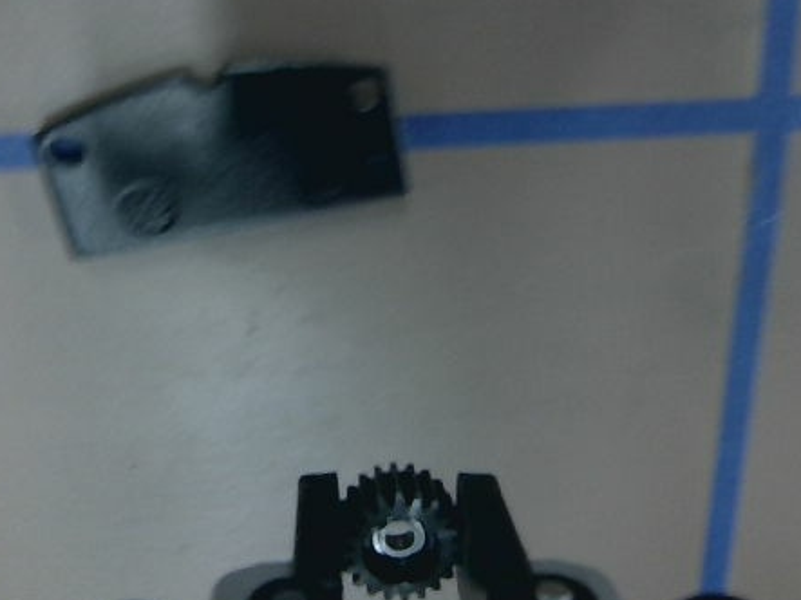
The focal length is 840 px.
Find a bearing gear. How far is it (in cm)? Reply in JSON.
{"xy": [402, 512], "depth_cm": 14.3}
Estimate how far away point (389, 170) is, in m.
0.215
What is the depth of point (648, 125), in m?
0.229
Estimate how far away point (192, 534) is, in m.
0.258
